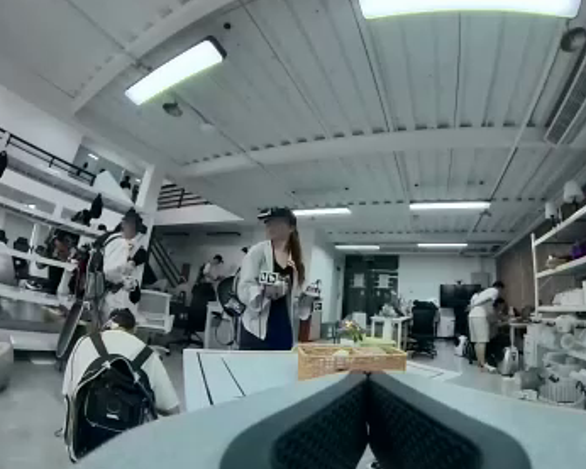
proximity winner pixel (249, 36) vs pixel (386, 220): Pixel (249, 36).
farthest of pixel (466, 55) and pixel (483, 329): Pixel (483, 329).
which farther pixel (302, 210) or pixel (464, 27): Pixel (302, 210).
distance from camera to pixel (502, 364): 279 centimetres.
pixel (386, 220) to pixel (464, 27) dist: 428 centimetres.
